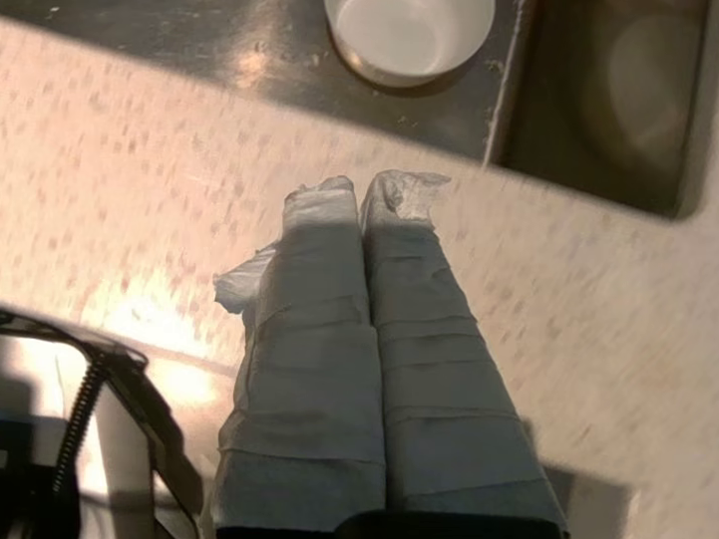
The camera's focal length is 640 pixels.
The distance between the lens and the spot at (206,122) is 23 centimetres.
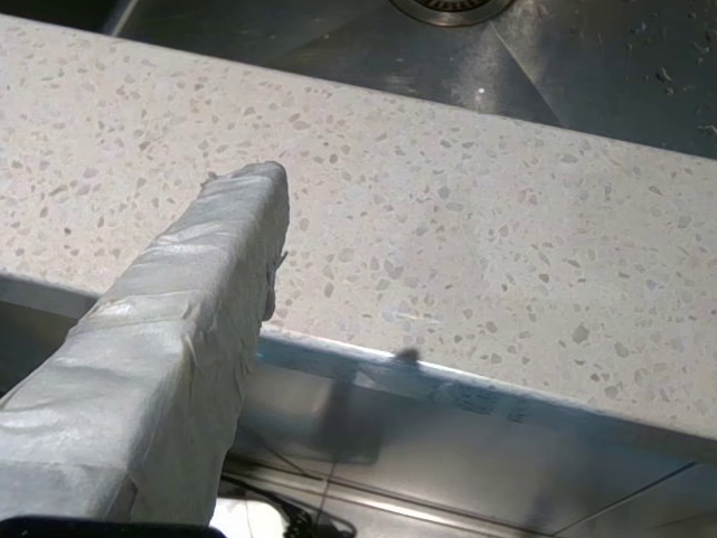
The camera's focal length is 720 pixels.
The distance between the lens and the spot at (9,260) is 26 centimetres.
